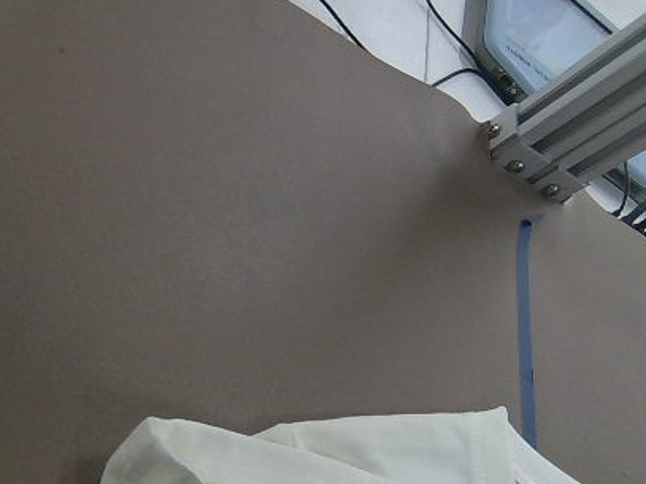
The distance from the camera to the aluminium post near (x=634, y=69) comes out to 39.8 centimetres.
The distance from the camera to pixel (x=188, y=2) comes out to 36.8 centimetres.
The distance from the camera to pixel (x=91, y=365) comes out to 25.5 centimetres.
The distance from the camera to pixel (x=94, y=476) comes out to 23.9 centimetres.
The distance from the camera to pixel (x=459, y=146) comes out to 45.6 centimetres.
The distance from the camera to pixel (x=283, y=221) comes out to 34.1 centimetres.
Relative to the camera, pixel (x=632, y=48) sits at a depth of 39.6 centimetres.
